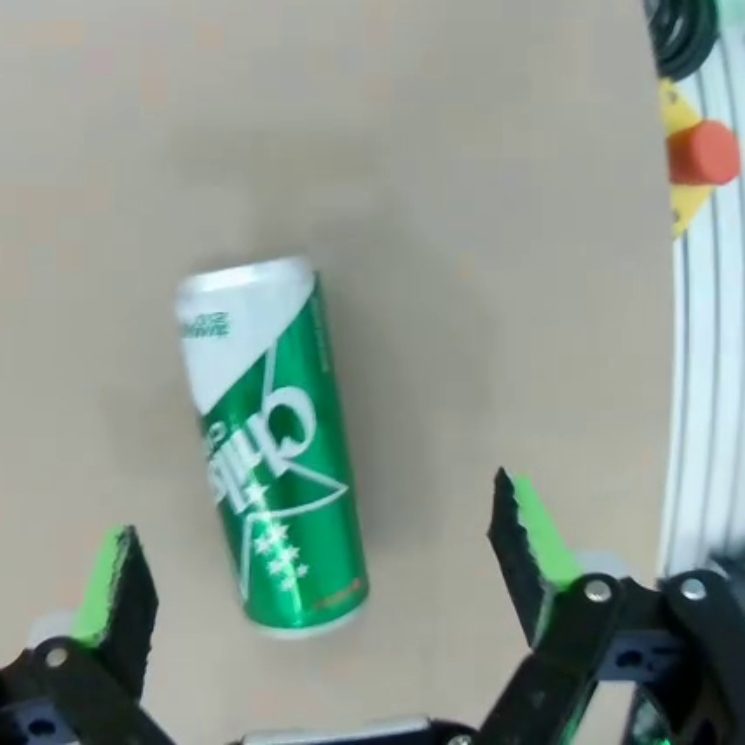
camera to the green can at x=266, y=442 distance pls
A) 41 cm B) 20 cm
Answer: B)
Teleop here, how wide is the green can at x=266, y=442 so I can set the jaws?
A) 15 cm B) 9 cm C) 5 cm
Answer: C)
